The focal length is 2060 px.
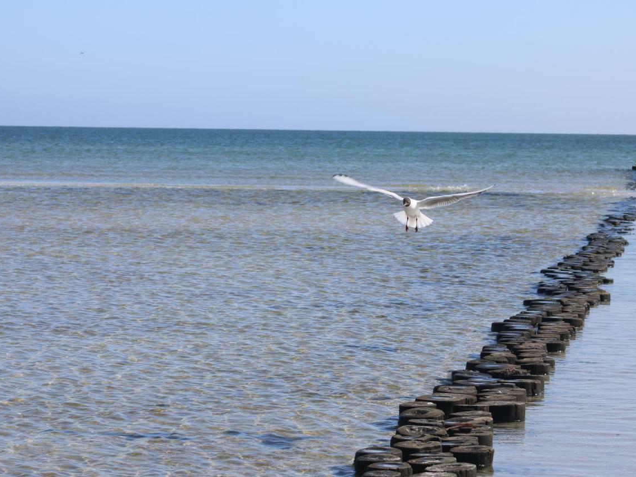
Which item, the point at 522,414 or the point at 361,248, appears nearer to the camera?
the point at 522,414

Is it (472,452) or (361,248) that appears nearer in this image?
(472,452)

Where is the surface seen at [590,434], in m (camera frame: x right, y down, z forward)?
(2.65, 1.90, 20.04)

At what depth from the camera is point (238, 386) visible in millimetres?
24012

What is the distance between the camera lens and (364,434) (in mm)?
20471

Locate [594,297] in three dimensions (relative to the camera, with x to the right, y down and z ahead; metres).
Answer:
(4.84, 1.04, 36.14)

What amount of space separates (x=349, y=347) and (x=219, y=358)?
2.44m

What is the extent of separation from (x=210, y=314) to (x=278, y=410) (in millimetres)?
11432

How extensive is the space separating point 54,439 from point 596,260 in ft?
94.2

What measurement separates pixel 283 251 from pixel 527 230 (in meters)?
16.2

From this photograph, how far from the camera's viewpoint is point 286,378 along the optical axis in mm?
24936

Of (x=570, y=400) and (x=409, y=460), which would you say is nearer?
(x=409, y=460)

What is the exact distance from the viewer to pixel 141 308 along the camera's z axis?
34.4 metres

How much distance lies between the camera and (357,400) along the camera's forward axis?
23049 millimetres

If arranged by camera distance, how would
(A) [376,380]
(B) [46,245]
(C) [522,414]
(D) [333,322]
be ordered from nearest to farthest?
1. (C) [522,414]
2. (A) [376,380]
3. (D) [333,322]
4. (B) [46,245]

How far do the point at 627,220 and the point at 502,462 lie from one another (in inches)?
2167

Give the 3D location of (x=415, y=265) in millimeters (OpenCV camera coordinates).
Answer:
(2275, 624, 47915)

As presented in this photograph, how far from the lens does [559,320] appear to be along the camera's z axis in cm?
3115

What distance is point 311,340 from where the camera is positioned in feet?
96.5

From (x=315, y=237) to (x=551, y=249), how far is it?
7243mm

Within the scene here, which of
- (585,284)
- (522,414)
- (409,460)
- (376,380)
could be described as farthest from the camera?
(585,284)

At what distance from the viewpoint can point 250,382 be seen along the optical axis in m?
24.4

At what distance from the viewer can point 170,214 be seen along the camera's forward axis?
242 ft
